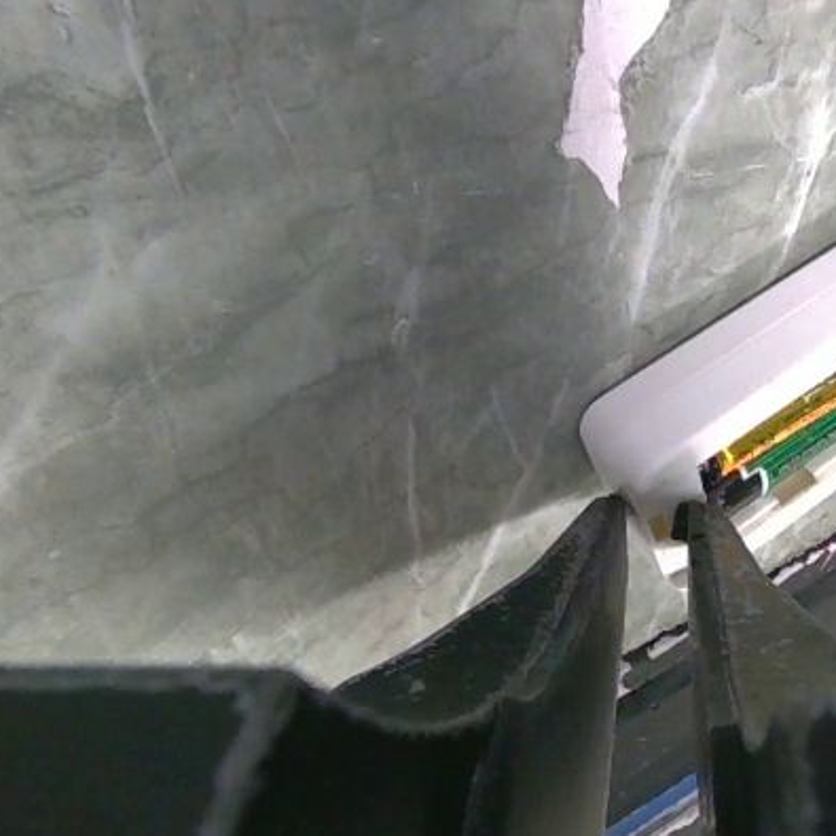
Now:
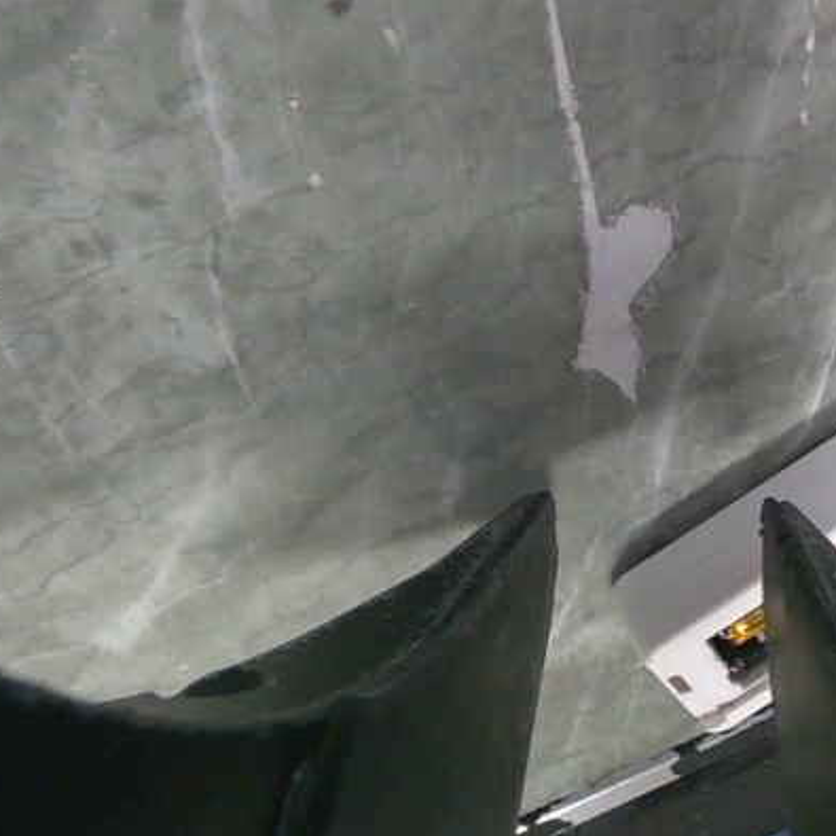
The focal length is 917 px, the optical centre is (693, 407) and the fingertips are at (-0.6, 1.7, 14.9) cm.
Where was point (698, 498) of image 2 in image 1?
[671, 337]
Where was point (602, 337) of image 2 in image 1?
[590, 116]
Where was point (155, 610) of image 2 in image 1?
[18, 467]
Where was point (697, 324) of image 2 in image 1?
[687, 113]
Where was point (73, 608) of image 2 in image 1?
out of view
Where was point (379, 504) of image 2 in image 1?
[321, 324]
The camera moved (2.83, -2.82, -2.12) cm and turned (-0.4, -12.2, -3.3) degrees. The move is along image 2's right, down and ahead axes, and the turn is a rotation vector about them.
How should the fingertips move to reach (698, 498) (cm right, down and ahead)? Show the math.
In image 1: (671, 337)
Lens distortion: small
Without the rotation = (671, 337) rotated by (0.4, 12.2, 3.3) degrees = (873, 334)
Shift in x = 873 − 698 = 175 px
Pixels from centre = 873 − 693 = 180 px
Depth = (focal length × move right − pixels from centre × move ahead) / shift = (917 × 2.83 − 180 × (-2.12)) / 175 = (2595.11 − (-381.6)) / 175 = 2976.71 / 175 = 17.0 cm
Right of the camera = (x − centre x) × depth / focal length = (698 − 693) × 17.0 / 917 = 0.1 cm
Down from the camera = (y − centre y) × depth / focal length = (498 − 407) × 17.0 / 917 = 1.7 cm
Offset = (right, down, depth) − fingertips = (0.1, 1.7, 17.0) − (-0.6, 1.7, 14.9) = (0.7, 0.0, 2.1) cm
Would the fingertips close on that exact spot? maybe
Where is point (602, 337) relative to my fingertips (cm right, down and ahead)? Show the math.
In image 1: (590, 116)
Lens distortion: small
Without the rotation = (590, 116) rotated by (0.4, 12.2, 3.3) degrees = (803, 109)
Shift in y = 109 − 337 = -228 px
Pixels from centre = 109 − 407 = -298 px
Depth = (focal length × move down − pixels from centre × move ahead) / shift = (917 × (-2.82) − (-298) × (-2.12)) / (-228) = (-2585.94 − 631.76) / (-228) = -3217.7 / (-228) = 14.1 cm
Right of the camera = (x − centre x) × depth / focal length = (602 − 693) × 14.1 / 917 = -1.4 cm
Down from the camera = (y − centre y) × depth / focal length = (337 − 407) × 14.1 / 917 = -1.1 cm
Offset = (right, down, depth) − fingertips = (-1.4, -1.1, 14.1) − (-0.6, 1.7, 14.9) = (-0.8, -2.8, -0.8) cm
Would the fingertips close on that exact spot? no
